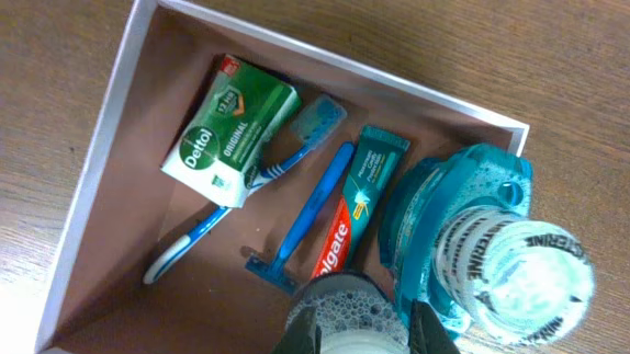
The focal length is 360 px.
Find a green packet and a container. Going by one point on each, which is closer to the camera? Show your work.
Green packet: pixel (249, 104), depth ~ 22.1 cm
Container: pixel (181, 335), depth ~ 24.4 cm
Comparison: 22.1 < 24.4
Answer: green packet
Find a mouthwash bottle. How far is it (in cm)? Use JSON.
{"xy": [494, 264], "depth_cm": 8.4}
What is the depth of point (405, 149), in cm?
24.6
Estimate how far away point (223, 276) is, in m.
0.26
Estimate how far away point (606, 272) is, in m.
0.26
